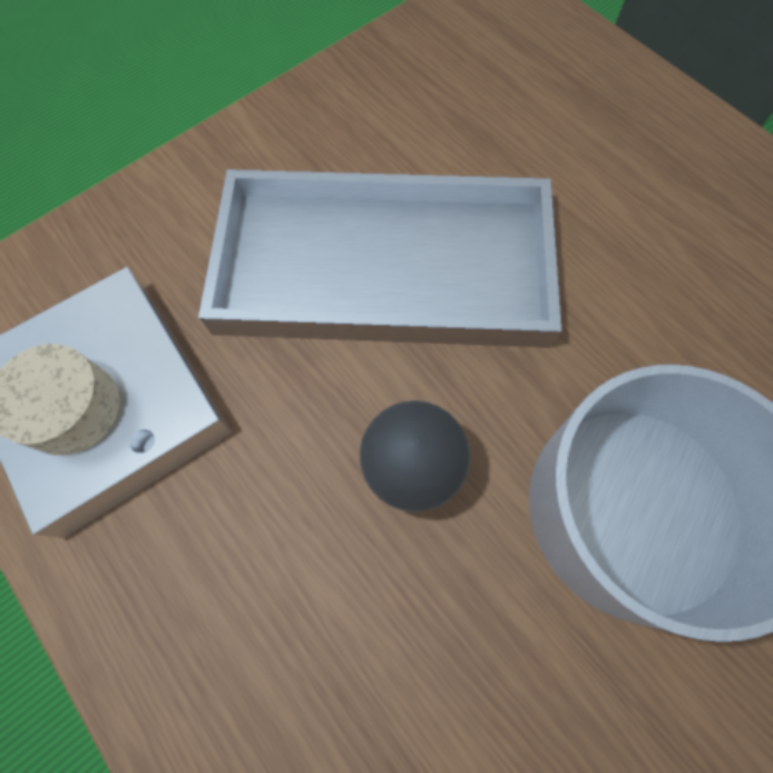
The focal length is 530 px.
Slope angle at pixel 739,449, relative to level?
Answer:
about 88 deg
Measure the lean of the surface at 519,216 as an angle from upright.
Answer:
about 90 deg
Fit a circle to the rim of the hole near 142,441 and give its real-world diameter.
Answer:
about 0.013 m
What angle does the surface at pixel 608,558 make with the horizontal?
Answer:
about 0 deg
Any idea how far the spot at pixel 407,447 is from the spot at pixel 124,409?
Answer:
about 0.158 m
